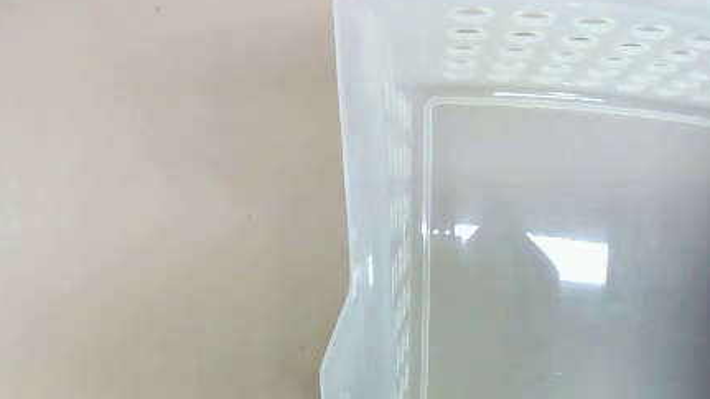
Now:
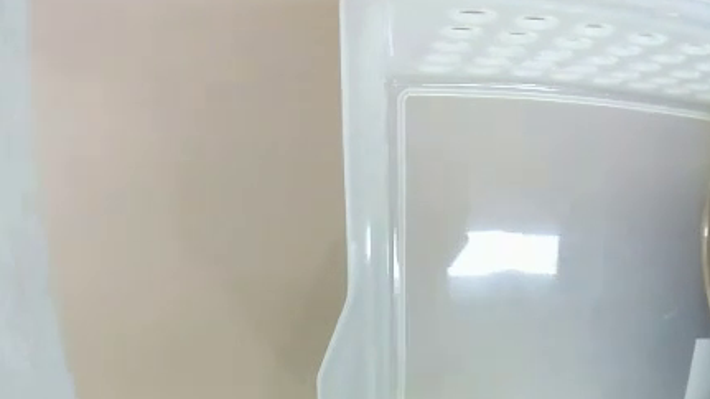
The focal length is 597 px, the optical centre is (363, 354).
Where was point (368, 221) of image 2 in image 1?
moved
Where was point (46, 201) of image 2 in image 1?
out of view
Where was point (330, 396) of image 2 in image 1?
moved
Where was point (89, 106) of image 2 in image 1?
out of view
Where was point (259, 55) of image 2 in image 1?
out of view
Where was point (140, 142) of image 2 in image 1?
out of view
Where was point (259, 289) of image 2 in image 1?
out of view
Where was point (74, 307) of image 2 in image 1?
out of view
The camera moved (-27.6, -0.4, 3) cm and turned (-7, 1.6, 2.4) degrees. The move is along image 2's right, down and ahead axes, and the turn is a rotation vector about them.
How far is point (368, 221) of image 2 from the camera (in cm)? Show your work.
In image 1: it moved, so can't triangulate
Depth ≈ 12.1 cm
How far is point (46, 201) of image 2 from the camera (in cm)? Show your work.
In image 1: out of view, so can't triangulate
Depth ≈ 25.0 cm
